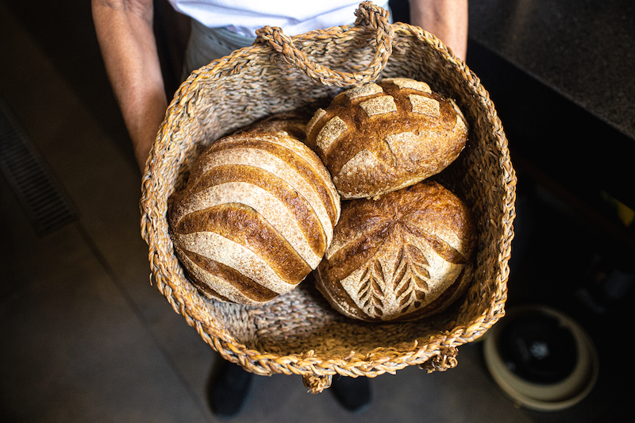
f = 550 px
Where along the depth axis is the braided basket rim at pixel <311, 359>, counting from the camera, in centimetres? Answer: The camera is 62.8 centimetres from the braided basket rim at pixel <311, 359>.
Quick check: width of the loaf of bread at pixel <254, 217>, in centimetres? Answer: Approximately 22.1 centimetres.
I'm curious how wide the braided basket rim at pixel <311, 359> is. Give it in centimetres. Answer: Maybe 44.5 centimetres.
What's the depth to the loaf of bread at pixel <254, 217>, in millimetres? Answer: Somewhere near 658 millimetres.
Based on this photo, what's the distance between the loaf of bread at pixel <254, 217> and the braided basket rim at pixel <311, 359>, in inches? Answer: Around 7.1 inches.
